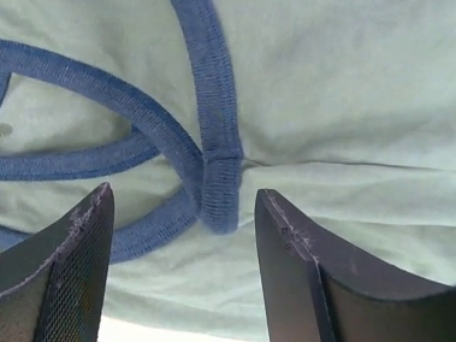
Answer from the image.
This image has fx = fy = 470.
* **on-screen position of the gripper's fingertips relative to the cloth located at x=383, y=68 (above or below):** below
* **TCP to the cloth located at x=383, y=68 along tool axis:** 8 cm
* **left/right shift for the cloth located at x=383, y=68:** right by 9 cm
